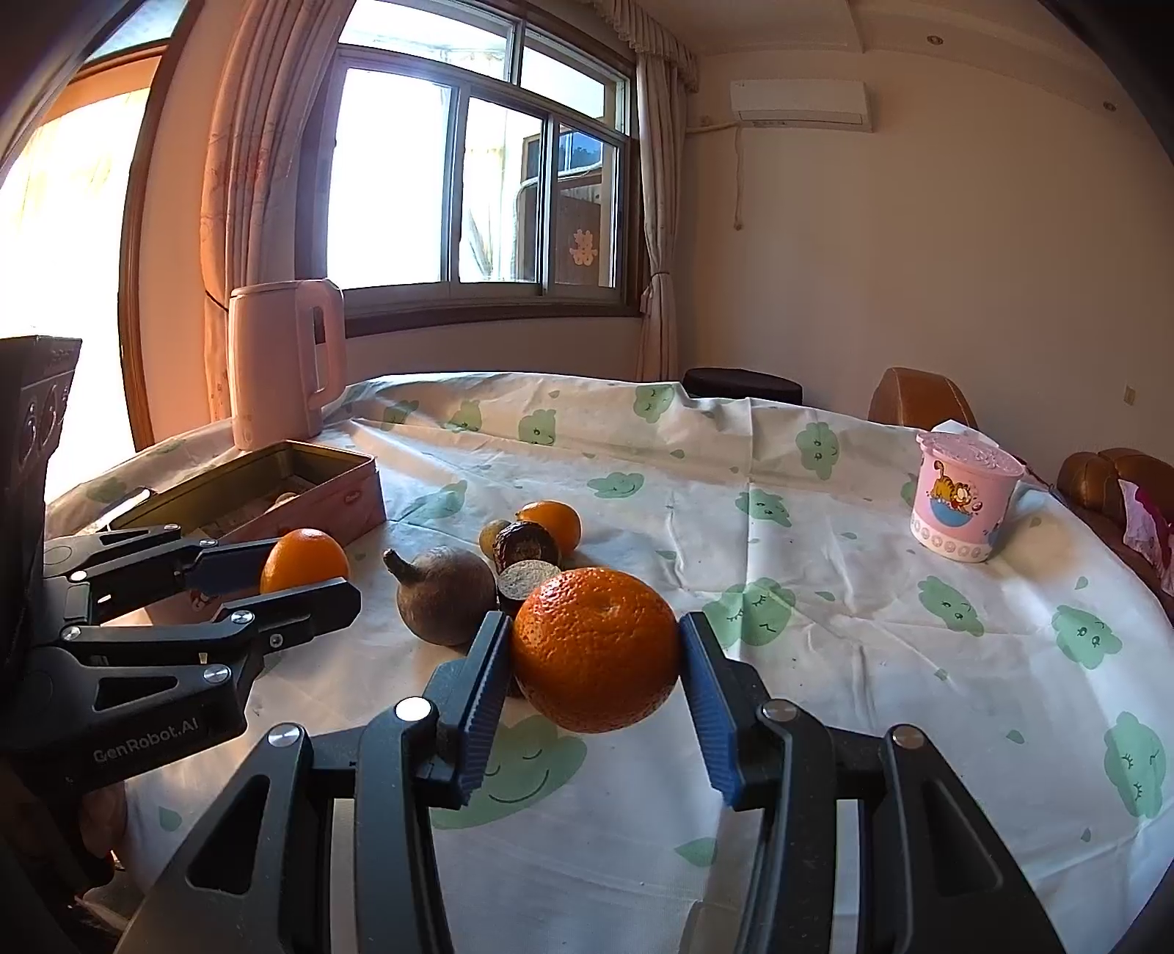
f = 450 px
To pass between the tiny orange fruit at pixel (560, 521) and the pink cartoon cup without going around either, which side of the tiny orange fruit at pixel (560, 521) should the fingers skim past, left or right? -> Right
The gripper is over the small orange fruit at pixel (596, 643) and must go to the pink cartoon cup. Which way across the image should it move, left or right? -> Right
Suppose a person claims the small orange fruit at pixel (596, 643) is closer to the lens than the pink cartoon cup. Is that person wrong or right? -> Right
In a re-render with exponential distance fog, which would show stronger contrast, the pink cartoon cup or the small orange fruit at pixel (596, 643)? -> The small orange fruit
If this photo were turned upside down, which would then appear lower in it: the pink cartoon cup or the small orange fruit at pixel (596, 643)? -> The pink cartoon cup
